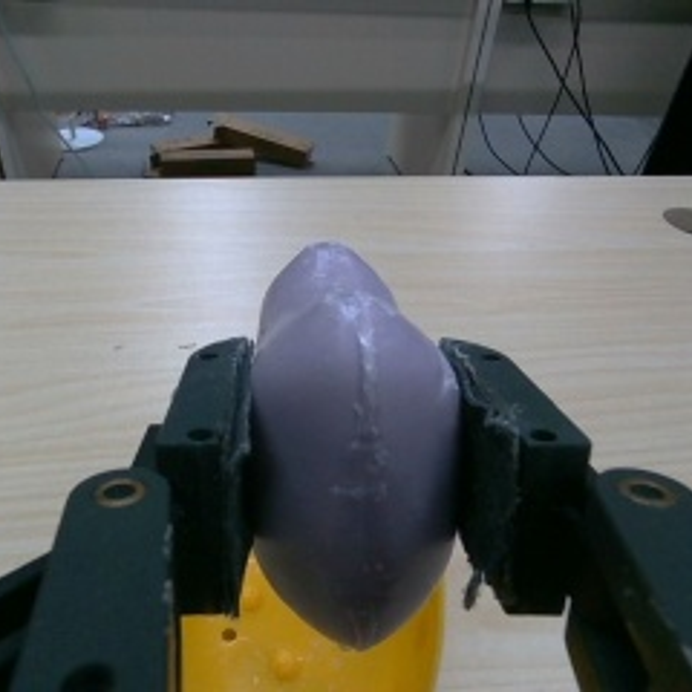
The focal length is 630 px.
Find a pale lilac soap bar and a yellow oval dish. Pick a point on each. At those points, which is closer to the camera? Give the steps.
Pale lilac soap bar: at (356, 396), depth: about 7.9 cm
Yellow oval dish: at (255, 653), depth: about 18.0 cm
Comparison: 7.9 < 18.0
Answer: pale lilac soap bar
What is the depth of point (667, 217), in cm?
47.0
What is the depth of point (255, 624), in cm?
18.7
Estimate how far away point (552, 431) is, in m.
0.075
